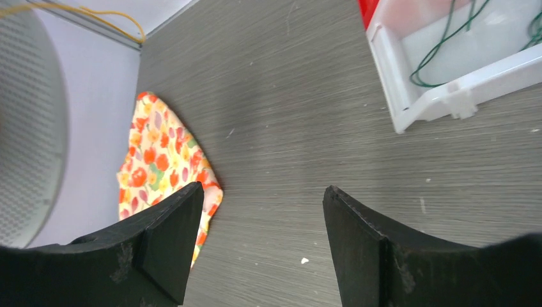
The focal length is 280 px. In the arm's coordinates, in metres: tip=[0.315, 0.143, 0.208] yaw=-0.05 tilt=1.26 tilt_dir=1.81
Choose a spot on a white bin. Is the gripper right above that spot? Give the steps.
White bin: at (409, 32)
Going straight down, the gripper lands at: (384, 212)
Error right in the image ≈ 0.055 m
Error up in the image ≈ 0.183 m
Image right, in the arm's axes = (cos(yaw), sin(yaw)) = (cos(-0.05), sin(-0.05)) = (0.999, -0.050)
Image up, in the arm's axes = (-sin(yaw), cos(yaw)) = (0.050, 0.999)
Move = error right × image right + error up × image up = 0.055 × (0.999, -0.050) + 0.183 × (0.050, 0.999) = (0.064, 0.180) m
Target = tip + move = (0.315, 0.143) + (0.064, 0.180) = (0.379, 0.323) m
Length of the move = √(0.064² + 0.180²) = 0.191 m
Lined up (within 0.02 m)? 0.191 ≥ 0.02, so no
